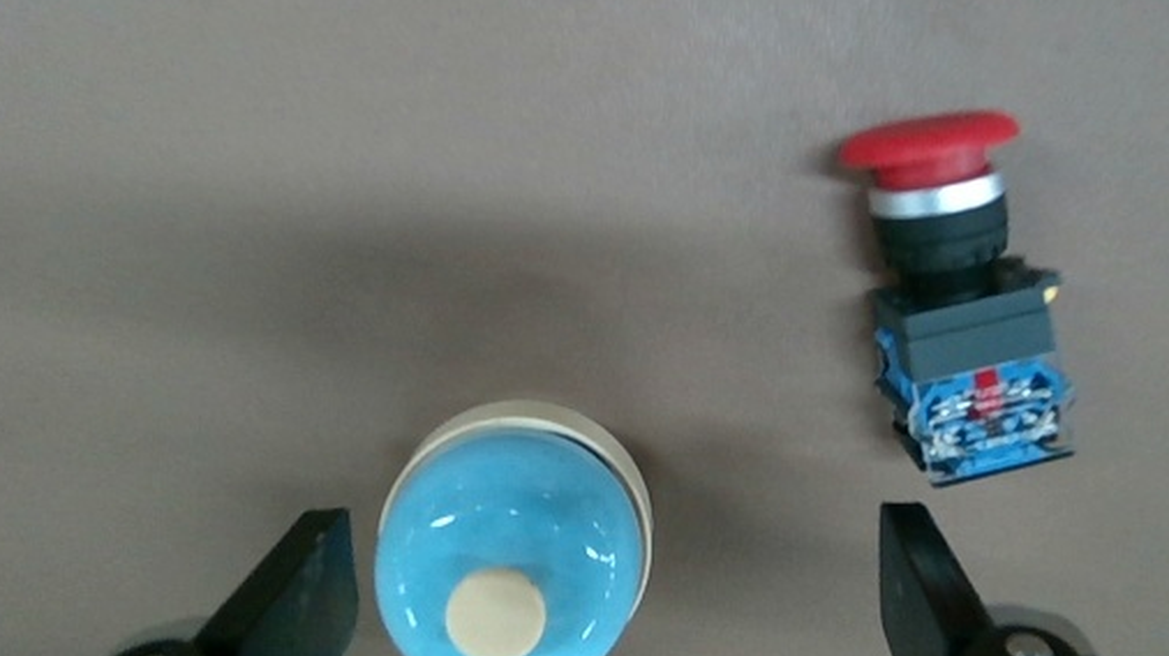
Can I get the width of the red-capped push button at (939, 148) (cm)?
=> Just about 1.4 centimeters.
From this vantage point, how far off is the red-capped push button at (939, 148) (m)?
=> I'd say 0.180 meters.
